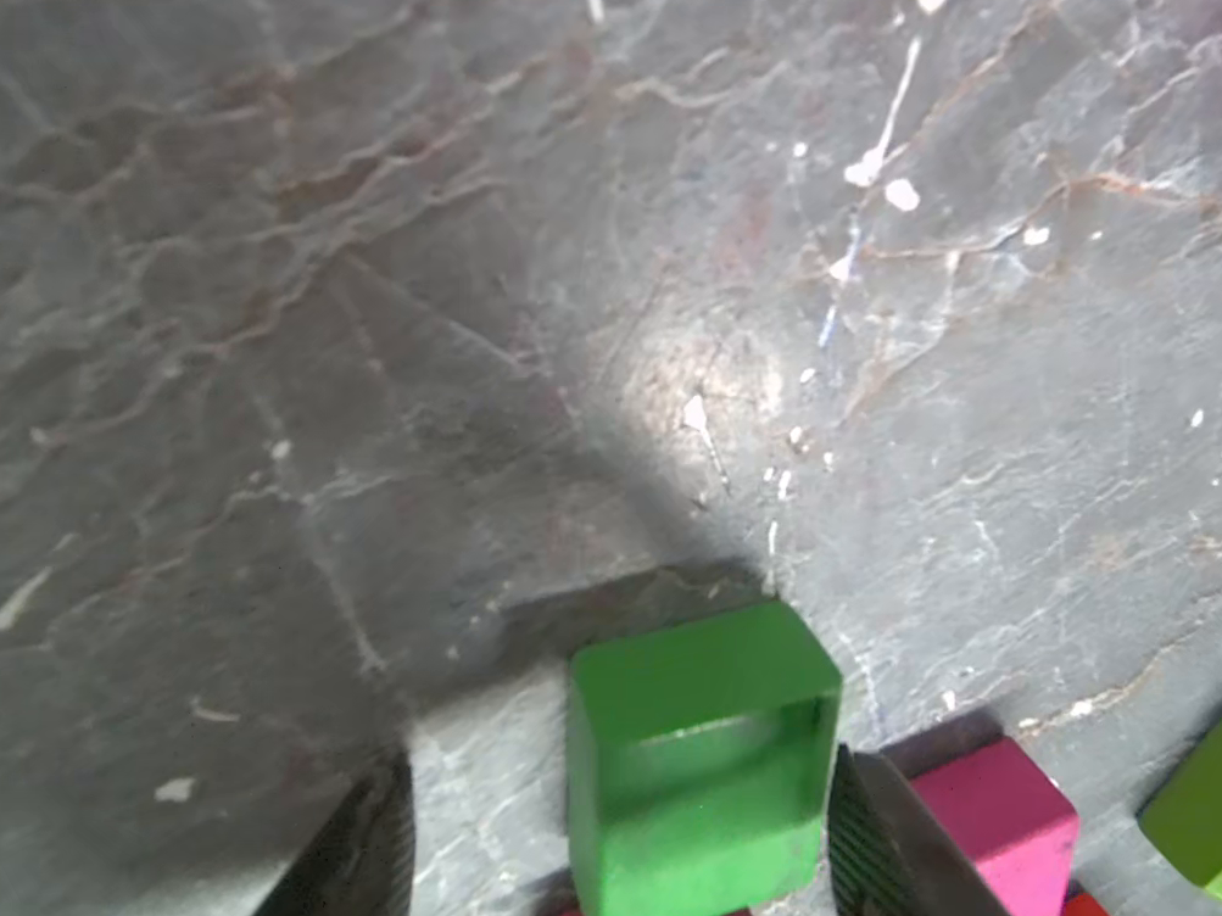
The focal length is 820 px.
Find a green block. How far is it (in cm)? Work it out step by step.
Pixel: (702, 708)
Endpoints: (671, 629), (740, 909)
Size in the image = sqrt((740 - 671)^2 + (909 - 629)^2) = 288 px
Actual size: about 3.4 cm
Distance from the camera = focal length * actual size / size in the image = 820 * 3.4 / 288 = 9.7 cm
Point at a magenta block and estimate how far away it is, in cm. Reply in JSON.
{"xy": [994, 799], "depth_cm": 12.3}
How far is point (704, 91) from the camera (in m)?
0.08
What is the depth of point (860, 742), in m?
0.12
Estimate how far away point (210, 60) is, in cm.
6.4
